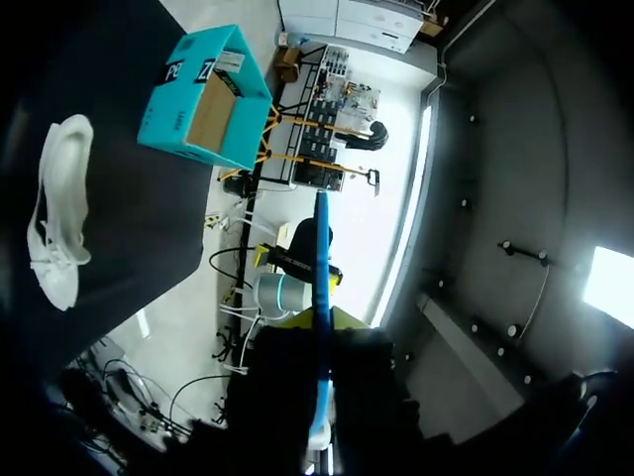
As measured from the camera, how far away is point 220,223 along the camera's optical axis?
7.894 feet

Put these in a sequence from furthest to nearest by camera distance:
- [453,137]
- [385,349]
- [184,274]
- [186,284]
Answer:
1. [453,137]
2. [186,284]
3. [184,274]
4. [385,349]

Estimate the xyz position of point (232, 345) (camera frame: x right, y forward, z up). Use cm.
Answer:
(-153.7, 298.1, -193.1)

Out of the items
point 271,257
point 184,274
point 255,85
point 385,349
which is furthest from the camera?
point 184,274

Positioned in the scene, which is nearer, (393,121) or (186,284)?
(186,284)

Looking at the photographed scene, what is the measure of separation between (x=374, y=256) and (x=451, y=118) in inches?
106.49

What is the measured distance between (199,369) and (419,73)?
551.4 centimetres

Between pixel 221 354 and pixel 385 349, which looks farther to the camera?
pixel 221 354

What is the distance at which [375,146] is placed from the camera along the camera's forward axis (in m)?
2.354

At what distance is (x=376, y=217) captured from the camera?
3144 millimetres

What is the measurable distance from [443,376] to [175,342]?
3.567 m

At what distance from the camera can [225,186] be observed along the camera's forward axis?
228.9cm

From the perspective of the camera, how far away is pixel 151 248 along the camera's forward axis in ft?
1.335

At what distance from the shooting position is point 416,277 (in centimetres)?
301.8

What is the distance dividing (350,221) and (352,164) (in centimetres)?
87.5

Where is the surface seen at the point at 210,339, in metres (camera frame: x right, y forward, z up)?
(-1.613, 2.433, -1.543)

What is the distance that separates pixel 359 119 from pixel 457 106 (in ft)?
6.058

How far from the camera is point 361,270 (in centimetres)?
326.9

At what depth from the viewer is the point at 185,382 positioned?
163.6cm

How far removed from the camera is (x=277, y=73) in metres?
2.465

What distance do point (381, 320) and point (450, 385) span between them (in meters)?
1.622

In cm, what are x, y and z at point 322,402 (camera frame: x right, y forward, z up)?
(0.0, 7.5, -8.0)

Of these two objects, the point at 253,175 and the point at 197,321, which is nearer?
the point at 197,321
